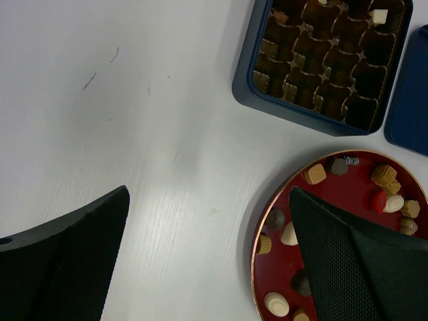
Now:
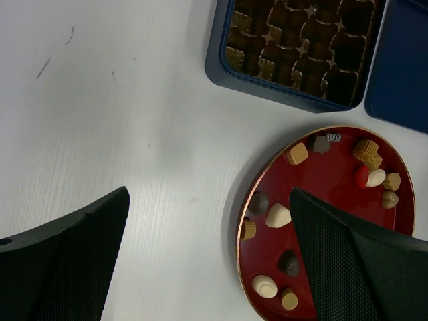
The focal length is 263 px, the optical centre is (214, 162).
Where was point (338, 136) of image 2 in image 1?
[357, 159]
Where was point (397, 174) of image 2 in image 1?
[416, 202]
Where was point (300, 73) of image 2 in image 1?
[321, 97]
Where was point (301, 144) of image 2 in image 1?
[320, 165]
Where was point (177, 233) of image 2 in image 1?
[195, 242]
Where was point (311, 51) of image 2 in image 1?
[333, 78]
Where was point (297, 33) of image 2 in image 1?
[320, 61]
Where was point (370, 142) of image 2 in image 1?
[389, 168]
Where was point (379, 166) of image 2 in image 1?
[397, 193]
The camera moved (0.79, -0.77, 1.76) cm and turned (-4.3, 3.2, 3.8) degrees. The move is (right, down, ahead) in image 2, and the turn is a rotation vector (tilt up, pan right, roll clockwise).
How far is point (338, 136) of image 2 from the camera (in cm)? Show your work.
Same point in image 1: (357, 159)
Lens distortion: small
Without the rotation = (357, 159) rotated by (4.3, -3.2, -3.8) degrees = (338, 131)
Parallax in y = 131 - 136 = -5 px, too small to triangulate
Depth ≈ 36.2 cm
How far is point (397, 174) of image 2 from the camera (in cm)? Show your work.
Same point in image 1: (416, 202)
Lens distortion: small
Without the rotation = (416, 202) rotated by (4.3, -3.2, -3.8) degrees = (394, 168)
Parallax in y = 168 - 174 = -6 px, too small to triangulate
Depth ≈ 39.6 cm
